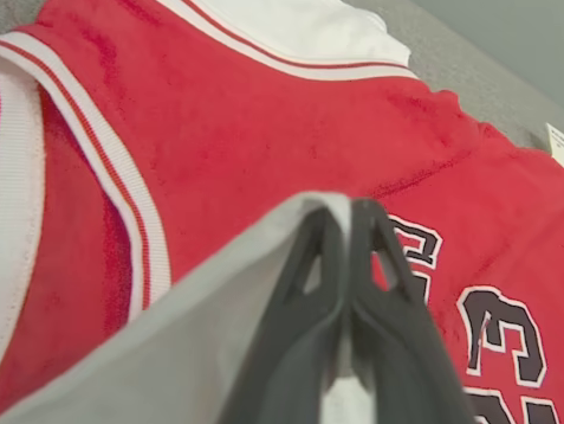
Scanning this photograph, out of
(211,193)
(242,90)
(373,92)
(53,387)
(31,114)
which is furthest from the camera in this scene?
(373,92)

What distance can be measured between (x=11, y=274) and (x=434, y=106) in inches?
7.76

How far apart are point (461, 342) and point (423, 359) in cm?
20.6

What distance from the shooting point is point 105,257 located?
0.591 feet

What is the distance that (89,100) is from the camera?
19.4cm

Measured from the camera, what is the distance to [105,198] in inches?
7.36

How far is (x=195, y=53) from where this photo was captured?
0.758ft

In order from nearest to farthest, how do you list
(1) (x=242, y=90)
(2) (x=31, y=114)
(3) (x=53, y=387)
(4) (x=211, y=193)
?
(3) (x=53, y=387) < (2) (x=31, y=114) < (4) (x=211, y=193) < (1) (x=242, y=90)

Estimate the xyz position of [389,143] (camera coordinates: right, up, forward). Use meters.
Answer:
(0.051, 0.032, 0.266)

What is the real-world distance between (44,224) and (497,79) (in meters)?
0.376

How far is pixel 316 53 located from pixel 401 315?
223mm

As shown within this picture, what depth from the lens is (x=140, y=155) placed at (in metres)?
0.200

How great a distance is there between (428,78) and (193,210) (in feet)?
0.696

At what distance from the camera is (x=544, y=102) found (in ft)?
1.595

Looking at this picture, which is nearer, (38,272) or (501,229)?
(38,272)

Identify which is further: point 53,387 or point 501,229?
point 501,229

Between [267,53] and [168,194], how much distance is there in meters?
0.094

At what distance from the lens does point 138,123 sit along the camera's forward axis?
0.671ft

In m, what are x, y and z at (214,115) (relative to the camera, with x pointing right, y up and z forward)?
(-0.026, 0.038, 0.225)

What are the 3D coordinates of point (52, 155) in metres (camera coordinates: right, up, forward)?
(-0.070, 0.018, 0.183)

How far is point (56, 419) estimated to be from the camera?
0.154 metres

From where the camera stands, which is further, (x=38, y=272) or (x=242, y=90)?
(x=242, y=90)

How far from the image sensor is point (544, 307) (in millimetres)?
317
